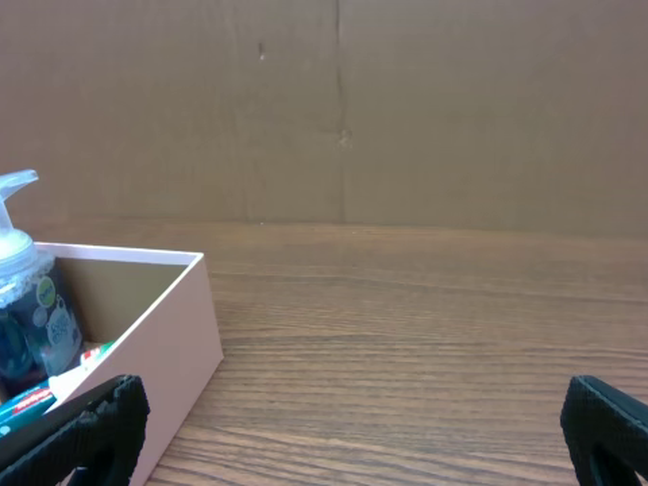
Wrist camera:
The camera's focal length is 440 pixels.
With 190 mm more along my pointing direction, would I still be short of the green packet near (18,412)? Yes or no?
No.

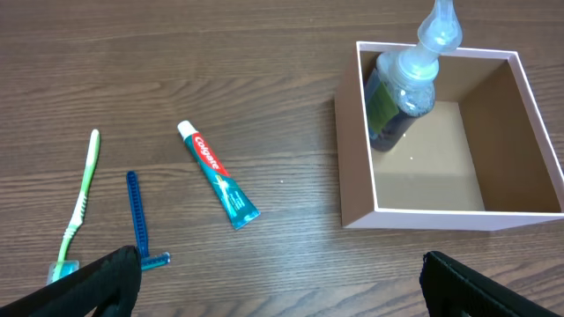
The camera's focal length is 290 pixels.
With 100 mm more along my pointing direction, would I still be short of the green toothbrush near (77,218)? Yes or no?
Yes.

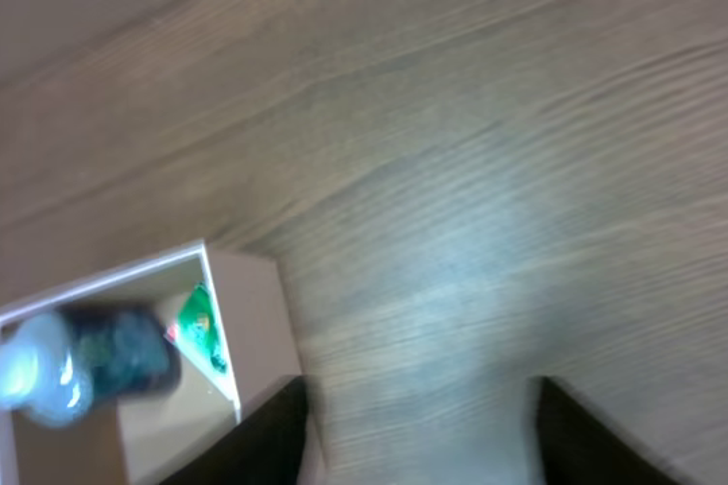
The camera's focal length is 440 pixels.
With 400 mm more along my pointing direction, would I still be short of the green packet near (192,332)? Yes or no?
No.

